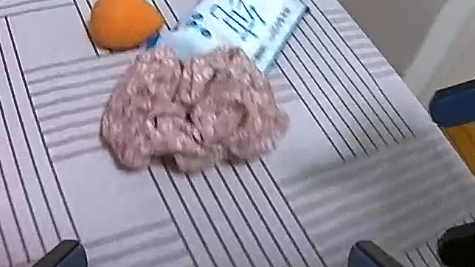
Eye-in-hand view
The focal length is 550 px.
In the photo, does the blue-and-white tissue pack lie right or left of the orange egg-shaped sponge?
Right
Would a person carrying the pink floral cloth located at (203, 111) over to the orange egg-shaped sponge have to move it toward the right or the left side of the photo?
Left
Is the gripper opening of 2 in too narrow to fit around the pink floral cloth located at (203, 111)? Write 1 for yes and 0 for no.
1
in the picture, is the pink floral cloth located at (203, 111) down or up relative to the blue-and-white tissue pack?
Down
Does the orange egg-shaped sponge need to move down or up in the image so that it reaches the pink floral cloth located at (203, 111)?
Down
